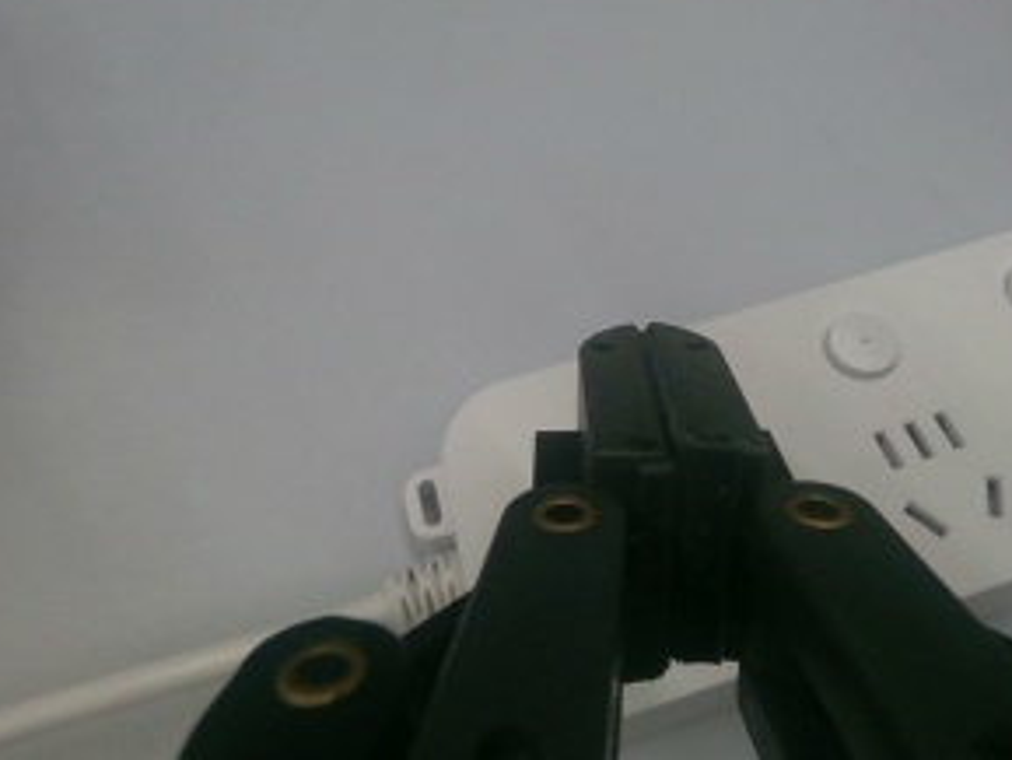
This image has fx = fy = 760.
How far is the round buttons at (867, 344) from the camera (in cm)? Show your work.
True size ≈ 1.5 cm
Endpoints: (824, 344), (898, 344)
Size in the image = 898 − 824 = 74 px
Depth = focal length × true size ÷ size in the image = 760 × 1.5 ÷ 74 = 15.4 cm
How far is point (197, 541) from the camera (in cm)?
17.6
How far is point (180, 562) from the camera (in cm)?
17.3
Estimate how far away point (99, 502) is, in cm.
18.2
